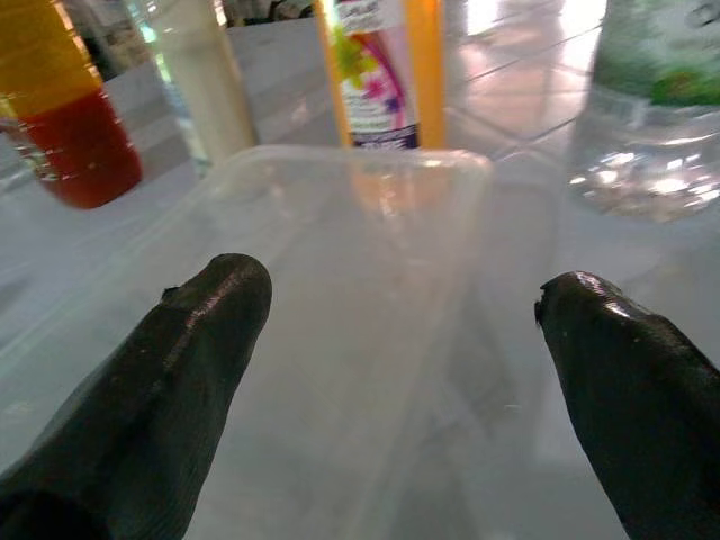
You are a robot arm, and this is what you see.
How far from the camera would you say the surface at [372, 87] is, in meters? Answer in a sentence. In camera coordinates, the surface at [372, 87] has a depth of 0.195 meters.
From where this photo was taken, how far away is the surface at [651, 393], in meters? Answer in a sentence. The image puts the surface at [651, 393] at a depth of 0.066 meters.
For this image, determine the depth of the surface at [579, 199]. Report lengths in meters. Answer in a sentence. The z-distance from the camera to the surface at [579, 199] is 0.223 meters.
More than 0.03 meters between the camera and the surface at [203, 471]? Yes.
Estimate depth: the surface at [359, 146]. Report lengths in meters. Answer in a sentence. Relative to the camera, the surface at [359, 146] sits at a depth of 0.217 meters.
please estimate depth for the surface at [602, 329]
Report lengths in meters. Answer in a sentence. The estimated depth of the surface at [602, 329] from the camera is 0.078 meters.
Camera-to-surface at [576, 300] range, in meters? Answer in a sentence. Looking through the camera, the surface at [576, 300] is about 0.088 meters away.
